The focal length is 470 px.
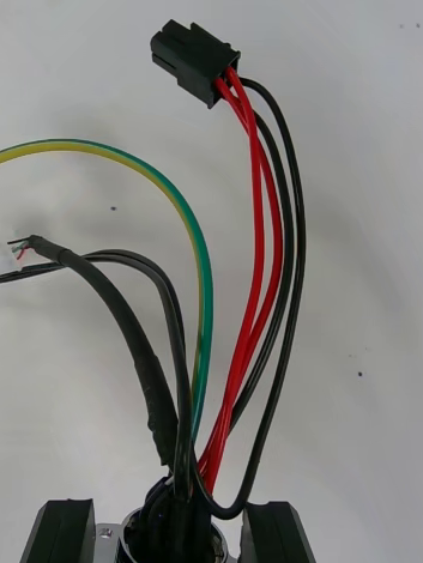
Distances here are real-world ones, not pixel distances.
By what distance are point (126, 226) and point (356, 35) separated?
12.7cm

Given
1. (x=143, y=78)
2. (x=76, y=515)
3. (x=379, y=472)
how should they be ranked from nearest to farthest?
(x=76, y=515)
(x=379, y=472)
(x=143, y=78)

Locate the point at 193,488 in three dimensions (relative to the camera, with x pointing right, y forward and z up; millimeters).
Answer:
(-4, 94, -42)

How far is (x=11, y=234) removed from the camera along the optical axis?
0.199 metres

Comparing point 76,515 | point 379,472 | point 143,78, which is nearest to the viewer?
point 76,515

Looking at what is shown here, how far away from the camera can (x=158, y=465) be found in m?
0.185

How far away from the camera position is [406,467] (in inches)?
7.19

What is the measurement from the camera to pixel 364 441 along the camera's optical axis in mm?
184

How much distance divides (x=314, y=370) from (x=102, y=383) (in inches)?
3.39

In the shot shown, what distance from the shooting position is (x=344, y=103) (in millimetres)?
203

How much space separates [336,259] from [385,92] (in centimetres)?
7.4

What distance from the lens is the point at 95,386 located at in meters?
0.190

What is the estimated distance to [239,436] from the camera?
18.6 centimetres

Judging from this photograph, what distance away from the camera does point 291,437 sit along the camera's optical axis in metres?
0.185

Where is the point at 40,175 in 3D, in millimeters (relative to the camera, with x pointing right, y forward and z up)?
(-75, 202, 46)

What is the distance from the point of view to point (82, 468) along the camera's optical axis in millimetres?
185

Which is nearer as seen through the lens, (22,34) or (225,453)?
(225,453)

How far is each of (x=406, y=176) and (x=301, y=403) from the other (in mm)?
102

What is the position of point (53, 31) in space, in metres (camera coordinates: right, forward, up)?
(-0.071, 0.211, 0.113)

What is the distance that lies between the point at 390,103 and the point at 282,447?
0.485 ft

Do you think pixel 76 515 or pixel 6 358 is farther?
pixel 6 358

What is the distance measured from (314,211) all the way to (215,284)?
51 mm
